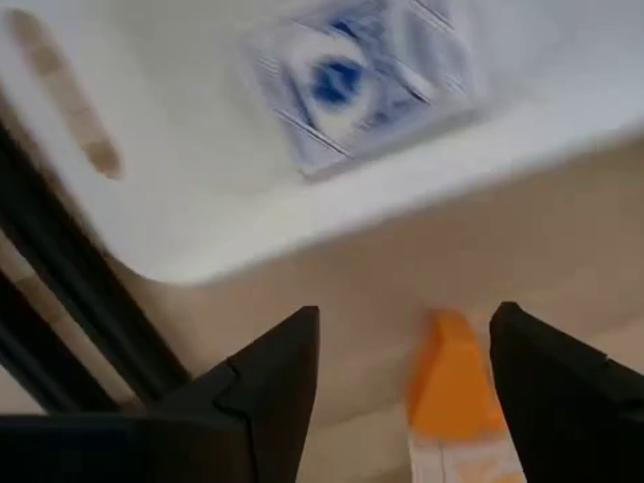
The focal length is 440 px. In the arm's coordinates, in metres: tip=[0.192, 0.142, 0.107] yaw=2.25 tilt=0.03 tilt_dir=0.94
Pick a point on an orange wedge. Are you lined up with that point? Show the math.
Orange wedge: pixel (452, 395)
Spot straight below the gripper: (383, 195)
Offset right in the image ~ 0.037 m
Offset up in the image ~ -0.102 m
Image right, in the arm's axes = (cos(yaw), sin(yaw)) = (cos(2.25), sin(2.25)) = (-0.628, 0.778)
Image up, in the arm's axes = (-sin(yaw), cos(yaw)) = (-0.778, -0.628)
Move = offset right * image right + offset up * image up = 0.037 * (-0.628, 0.778) + (-0.102) * (-0.778, -0.628) = (0.056, 0.093) m
Goal = tip + move = (0.192, 0.142) + (0.056, 0.093) = (0.248, 0.235) m
Distance to move = sqrt(0.056**2 + 0.093**2) = 0.109 m
Lined up (within 0.02 m)? 0.109 >= 0.02, so no
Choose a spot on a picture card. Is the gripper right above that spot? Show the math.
Picture card: pixel (368, 67)
Spot straight below the gripper: (383, 195)
Offset right in the image ~ -0.008 m
Offset up in the image ~ 0.060 m
Image right, in the arm's axes = (cos(yaw), sin(yaw)) = (cos(2.25), sin(2.25)) = (-0.628, 0.778)
Image up, in the arm's axes = (-sin(yaw), cos(yaw)) = (-0.778, -0.628)
Move = offset right * image right + offset up * image up = -0.008 * (-0.628, 0.778) + 0.060 * (-0.778, -0.628) = (-0.042, -0.044) m
Goal = tip + move = (0.192, 0.142) + (-0.042, -0.044) = (0.150, 0.098) m
Distance to move = sqrt((-0.042)**2 + (-0.044)**2) = 0.061 m
Lined up (within 0.02 m)? 0.061 >= 0.02, so no
